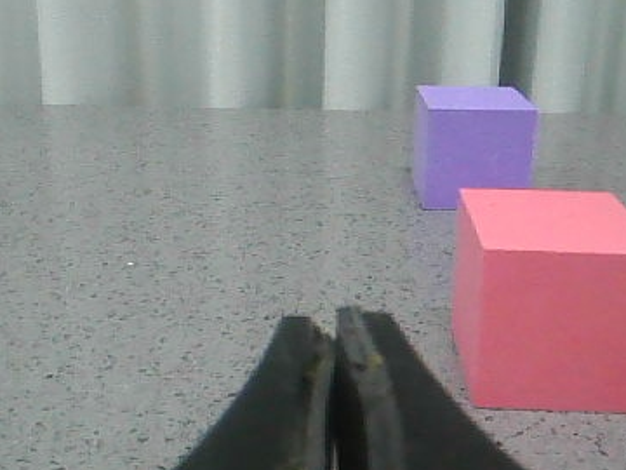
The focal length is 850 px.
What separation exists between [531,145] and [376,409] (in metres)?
0.402

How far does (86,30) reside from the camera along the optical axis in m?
0.691

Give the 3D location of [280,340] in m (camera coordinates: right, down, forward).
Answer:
(-0.004, 0.013, 0.111)

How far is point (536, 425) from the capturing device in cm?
29.3

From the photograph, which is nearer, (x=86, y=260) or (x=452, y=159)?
(x=86, y=260)

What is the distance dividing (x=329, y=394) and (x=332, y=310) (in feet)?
0.856

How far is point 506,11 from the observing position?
0.708 meters

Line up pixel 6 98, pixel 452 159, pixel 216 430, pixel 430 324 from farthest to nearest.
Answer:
pixel 6 98, pixel 452 159, pixel 430 324, pixel 216 430

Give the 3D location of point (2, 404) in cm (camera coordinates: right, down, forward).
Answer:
(-10.6, 5.8, 30.2)

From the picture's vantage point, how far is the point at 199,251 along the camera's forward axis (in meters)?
0.427

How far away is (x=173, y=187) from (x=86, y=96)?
23.8 cm

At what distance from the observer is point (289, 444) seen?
0.084 metres

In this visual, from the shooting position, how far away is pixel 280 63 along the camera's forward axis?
724 mm

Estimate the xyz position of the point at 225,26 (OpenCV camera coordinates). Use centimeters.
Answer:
(-7.1, -16.7, 67.8)

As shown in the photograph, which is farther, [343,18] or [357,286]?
[343,18]

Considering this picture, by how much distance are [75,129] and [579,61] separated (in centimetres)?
41.4

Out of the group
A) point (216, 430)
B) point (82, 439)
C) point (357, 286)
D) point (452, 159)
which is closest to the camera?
point (216, 430)

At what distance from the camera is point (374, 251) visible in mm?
429

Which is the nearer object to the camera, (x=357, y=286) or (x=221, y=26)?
(x=357, y=286)

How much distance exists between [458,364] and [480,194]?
6.6cm

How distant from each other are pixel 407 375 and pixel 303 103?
0.643m

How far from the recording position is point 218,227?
0.457m

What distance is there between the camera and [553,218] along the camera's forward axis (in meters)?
0.306
